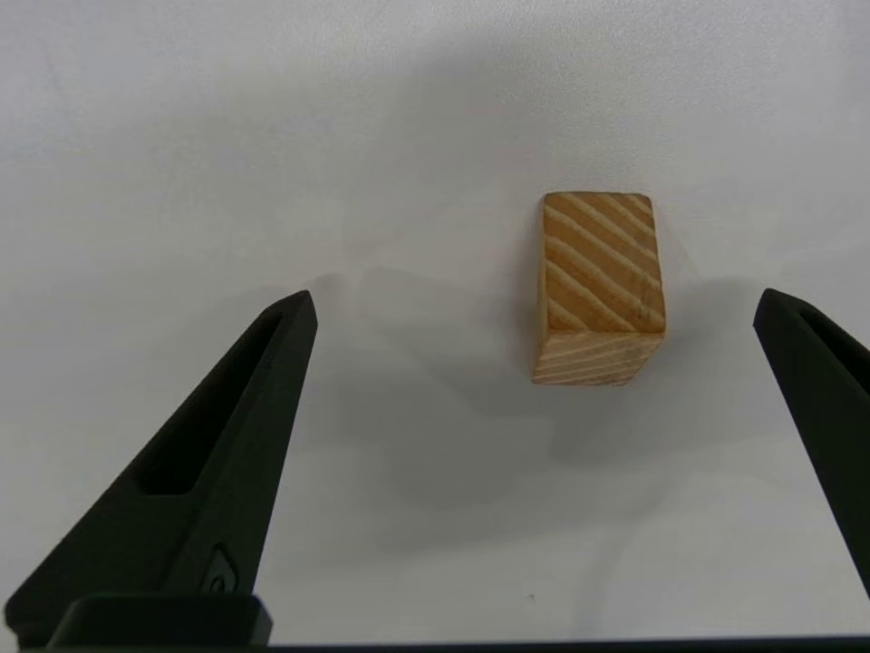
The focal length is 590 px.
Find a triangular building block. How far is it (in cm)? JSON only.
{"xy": [599, 290], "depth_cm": 12.1}
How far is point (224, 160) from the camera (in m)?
0.127
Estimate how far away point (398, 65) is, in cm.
12.2
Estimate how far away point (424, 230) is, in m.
0.135
